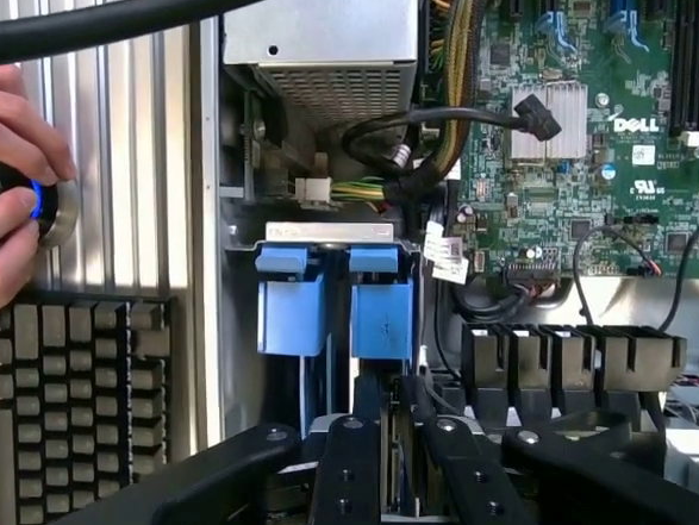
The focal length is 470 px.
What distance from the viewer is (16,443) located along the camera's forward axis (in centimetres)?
31.9

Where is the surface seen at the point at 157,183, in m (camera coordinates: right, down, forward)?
(-0.136, -0.056, 0.331)

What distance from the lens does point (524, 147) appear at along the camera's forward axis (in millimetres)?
281

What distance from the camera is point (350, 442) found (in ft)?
0.330

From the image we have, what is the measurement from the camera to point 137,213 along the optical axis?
334 mm

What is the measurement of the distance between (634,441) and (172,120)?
33.3cm

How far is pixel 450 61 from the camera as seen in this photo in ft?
0.686

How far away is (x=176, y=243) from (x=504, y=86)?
0.242 m

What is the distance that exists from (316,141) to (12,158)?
0.181 meters

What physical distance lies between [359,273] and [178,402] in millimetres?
225

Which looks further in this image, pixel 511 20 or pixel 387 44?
pixel 511 20

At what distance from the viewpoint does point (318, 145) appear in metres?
0.288

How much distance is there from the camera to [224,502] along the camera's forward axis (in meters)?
0.090

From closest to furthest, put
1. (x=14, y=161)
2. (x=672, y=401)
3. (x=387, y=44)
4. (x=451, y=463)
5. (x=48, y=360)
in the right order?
(x=451, y=463) → (x=387, y=44) → (x=672, y=401) → (x=14, y=161) → (x=48, y=360)

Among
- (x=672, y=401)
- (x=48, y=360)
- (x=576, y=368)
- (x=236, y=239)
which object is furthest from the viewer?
(x=48, y=360)

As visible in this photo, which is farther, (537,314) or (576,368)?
(537,314)

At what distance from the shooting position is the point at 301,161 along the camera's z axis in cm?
23.5

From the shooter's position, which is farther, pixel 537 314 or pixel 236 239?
pixel 537 314

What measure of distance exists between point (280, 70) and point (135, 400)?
24.2 centimetres

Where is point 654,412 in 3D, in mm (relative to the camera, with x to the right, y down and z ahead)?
(144, 71, 218)

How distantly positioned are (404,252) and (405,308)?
19 millimetres

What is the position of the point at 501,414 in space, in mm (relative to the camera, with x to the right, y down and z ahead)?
(72, 72, 222)

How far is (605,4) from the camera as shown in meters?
0.277
